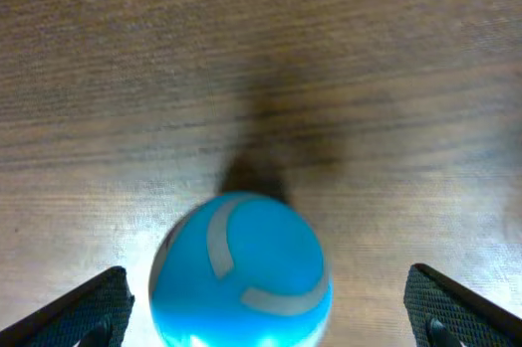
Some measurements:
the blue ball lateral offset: 0.7 cm to the left
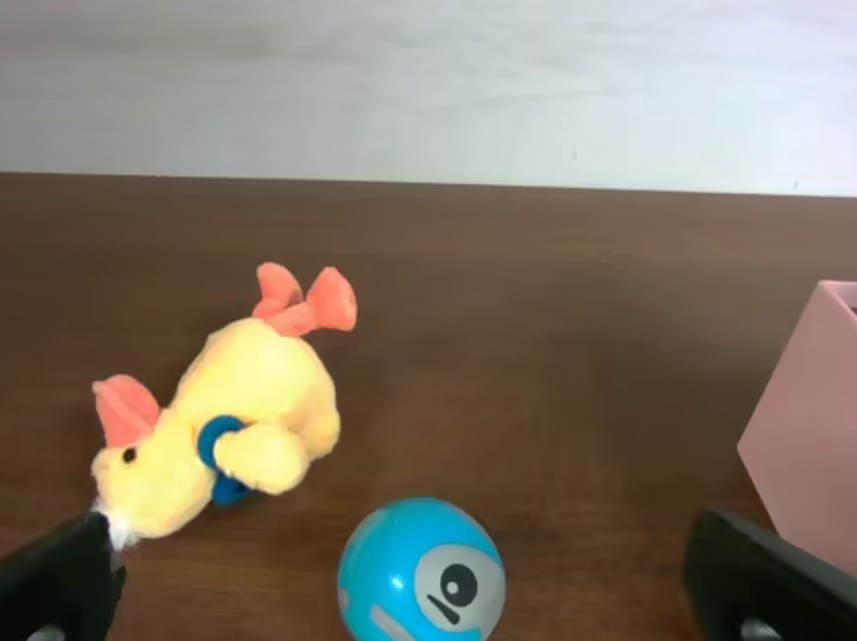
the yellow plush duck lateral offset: 6.8 cm to the left
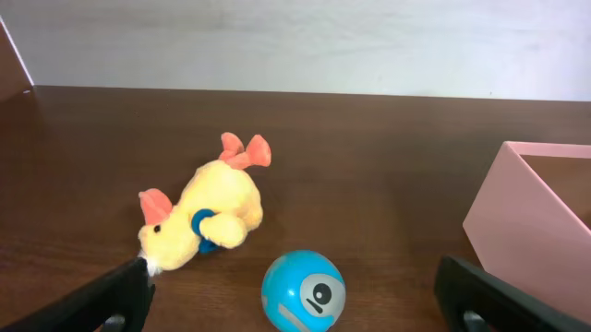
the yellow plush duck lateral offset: 6.9 cm to the left
